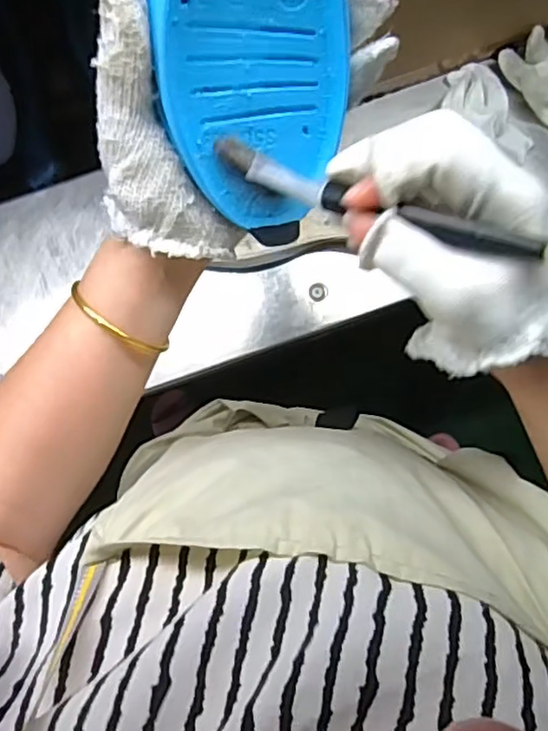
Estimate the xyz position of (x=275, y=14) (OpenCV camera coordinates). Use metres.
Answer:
(0.000, -0.155, 0.281)

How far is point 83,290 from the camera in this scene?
1.108 feet

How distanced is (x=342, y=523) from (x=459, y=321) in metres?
0.10

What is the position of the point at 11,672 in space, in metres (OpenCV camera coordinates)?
(-0.095, 0.111, 0.238)

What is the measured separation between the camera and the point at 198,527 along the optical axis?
0.26 meters

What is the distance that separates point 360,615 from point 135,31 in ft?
0.77

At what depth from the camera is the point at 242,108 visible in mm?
302

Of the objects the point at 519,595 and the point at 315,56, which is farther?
the point at 315,56

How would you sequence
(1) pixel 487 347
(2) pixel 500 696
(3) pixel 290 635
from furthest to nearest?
(1) pixel 487 347 → (3) pixel 290 635 → (2) pixel 500 696

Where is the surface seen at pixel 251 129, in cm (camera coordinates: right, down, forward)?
(-1.1, -11.4, 31.0)

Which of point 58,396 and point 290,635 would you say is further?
point 58,396

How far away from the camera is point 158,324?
34.4cm

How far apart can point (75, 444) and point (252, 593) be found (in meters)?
0.15

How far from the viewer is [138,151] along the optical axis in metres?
0.29

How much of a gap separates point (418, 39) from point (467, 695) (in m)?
0.62

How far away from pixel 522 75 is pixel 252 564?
2.035 feet

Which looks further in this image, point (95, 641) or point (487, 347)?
point (487, 347)

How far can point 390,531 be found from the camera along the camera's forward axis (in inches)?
9.89

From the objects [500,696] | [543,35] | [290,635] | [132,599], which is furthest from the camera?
[543,35]

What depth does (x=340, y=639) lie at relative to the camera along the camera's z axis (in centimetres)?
20.8

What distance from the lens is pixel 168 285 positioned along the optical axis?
1.107 feet

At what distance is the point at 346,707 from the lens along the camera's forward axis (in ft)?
0.64

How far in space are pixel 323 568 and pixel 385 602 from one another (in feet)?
0.09
